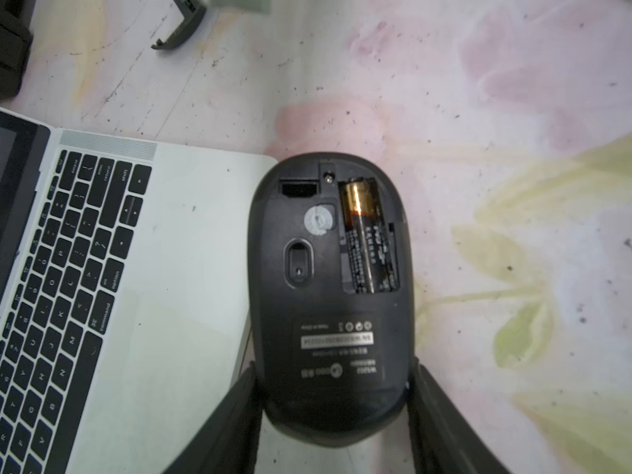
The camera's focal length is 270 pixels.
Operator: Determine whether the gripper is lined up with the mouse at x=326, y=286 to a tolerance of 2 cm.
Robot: no
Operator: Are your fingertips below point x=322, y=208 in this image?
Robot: yes
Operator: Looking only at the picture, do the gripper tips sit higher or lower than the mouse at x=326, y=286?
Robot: lower
